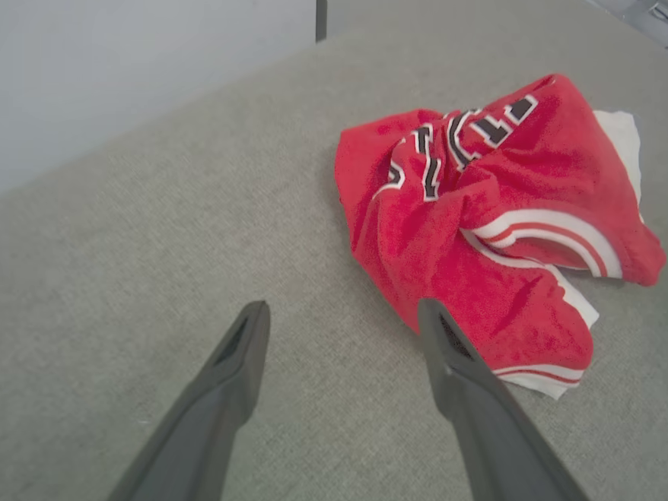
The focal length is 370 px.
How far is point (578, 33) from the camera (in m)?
0.44
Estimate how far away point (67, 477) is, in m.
0.17
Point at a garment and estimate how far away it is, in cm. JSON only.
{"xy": [471, 214], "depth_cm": 18.6}
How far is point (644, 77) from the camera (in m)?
0.41
